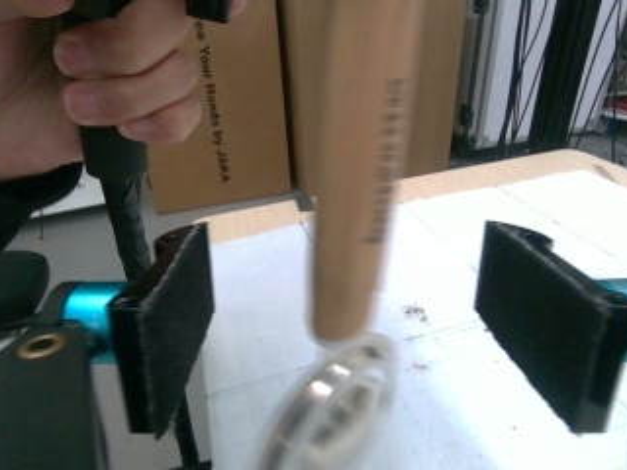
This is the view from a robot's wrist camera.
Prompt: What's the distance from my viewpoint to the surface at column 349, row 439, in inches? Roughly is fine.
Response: approximately 10 in

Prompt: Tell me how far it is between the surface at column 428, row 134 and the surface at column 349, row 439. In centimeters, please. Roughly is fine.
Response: approximately 194 cm

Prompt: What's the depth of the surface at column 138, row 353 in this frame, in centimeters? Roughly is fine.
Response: approximately 7 cm

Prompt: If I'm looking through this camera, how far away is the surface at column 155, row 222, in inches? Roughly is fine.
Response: approximately 71 in

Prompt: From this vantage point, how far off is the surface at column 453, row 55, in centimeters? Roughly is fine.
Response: approximately 188 cm

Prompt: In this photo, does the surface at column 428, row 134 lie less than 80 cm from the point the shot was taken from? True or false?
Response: false

